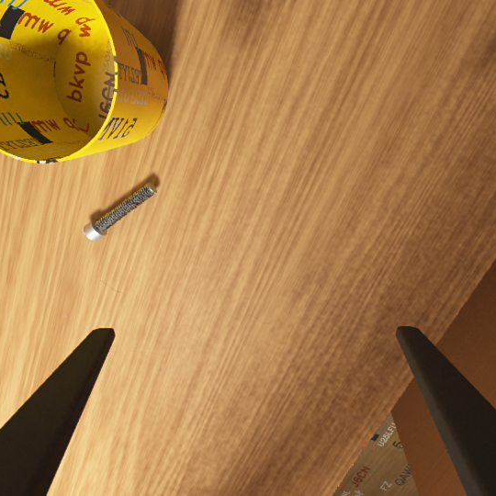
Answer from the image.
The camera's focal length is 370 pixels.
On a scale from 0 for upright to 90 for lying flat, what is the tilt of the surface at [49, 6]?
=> about 4°
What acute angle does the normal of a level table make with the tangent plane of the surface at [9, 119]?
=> about 3°
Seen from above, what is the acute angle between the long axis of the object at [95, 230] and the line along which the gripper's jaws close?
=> about 34°
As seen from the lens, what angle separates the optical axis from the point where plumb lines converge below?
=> about 19°
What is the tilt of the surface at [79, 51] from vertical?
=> about 90°
